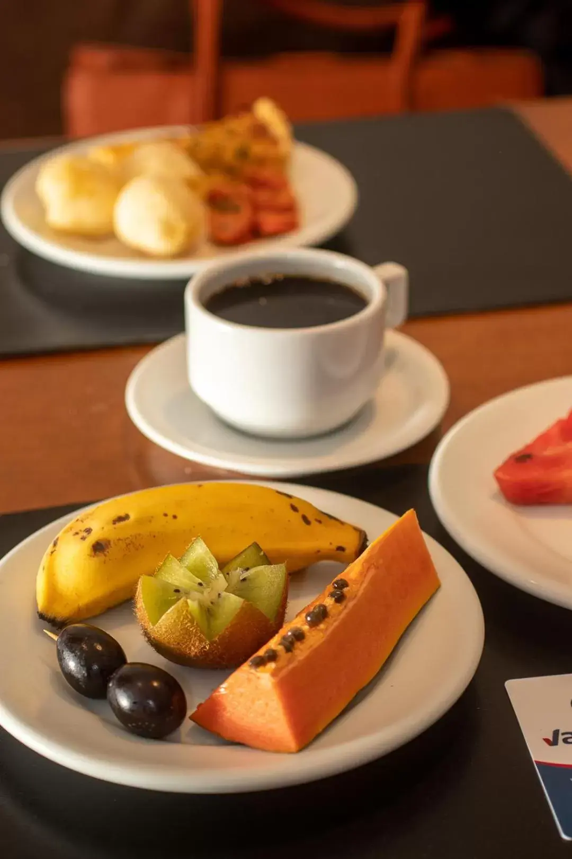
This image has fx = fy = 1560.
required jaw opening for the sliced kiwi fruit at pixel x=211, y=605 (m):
0.053
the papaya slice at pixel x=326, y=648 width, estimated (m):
0.034
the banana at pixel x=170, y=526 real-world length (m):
0.126
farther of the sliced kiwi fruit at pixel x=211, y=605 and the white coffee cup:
white coffee cup
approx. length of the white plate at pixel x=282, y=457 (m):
0.147
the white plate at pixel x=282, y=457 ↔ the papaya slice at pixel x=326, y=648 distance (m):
0.185
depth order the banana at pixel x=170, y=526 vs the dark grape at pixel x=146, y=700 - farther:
banana
